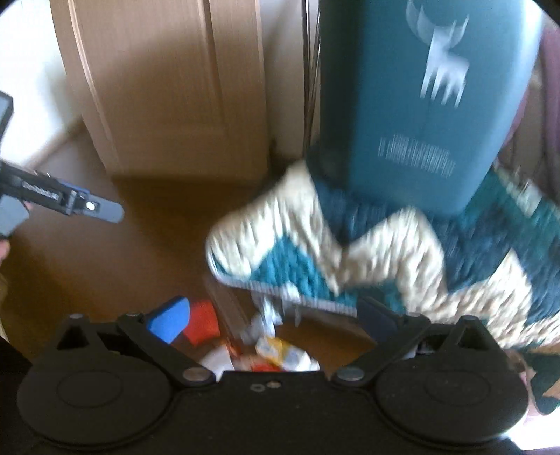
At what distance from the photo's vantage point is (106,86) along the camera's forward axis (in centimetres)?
66.4

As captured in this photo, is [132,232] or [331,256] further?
[132,232]

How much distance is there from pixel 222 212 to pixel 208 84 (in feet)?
1.333

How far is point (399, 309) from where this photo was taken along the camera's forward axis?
1.030ft

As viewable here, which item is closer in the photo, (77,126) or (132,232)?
(132,232)

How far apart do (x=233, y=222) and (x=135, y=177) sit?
0.879m

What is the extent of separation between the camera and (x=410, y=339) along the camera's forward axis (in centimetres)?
6.9

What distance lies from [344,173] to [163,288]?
589 millimetres

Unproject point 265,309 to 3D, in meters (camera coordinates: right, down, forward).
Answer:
(-0.018, 0.162, 0.577)

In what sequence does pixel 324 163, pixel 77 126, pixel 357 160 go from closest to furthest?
1. pixel 357 160
2. pixel 324 163
3. pixel 77 126

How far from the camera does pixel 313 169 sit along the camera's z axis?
0.308 metres

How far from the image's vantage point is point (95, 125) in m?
0.803

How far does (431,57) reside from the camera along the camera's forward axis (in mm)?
132

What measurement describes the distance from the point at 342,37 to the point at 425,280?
10.24 inches

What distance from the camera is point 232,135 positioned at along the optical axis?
0.765 m

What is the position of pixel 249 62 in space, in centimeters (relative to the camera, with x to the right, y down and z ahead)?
(-6.0, -45.8, 56.4)

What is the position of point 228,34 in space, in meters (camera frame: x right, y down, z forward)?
(-0.113, -0.518, 0.506)

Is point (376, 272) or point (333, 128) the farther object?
point (376, 272)

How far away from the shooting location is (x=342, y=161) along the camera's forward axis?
0.257m

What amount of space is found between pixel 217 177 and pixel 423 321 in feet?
2.984

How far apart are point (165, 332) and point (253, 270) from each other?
27.4cm

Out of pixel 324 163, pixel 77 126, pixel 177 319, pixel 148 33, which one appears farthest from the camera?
pixel 77 126

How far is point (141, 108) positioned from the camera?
0.731 meters
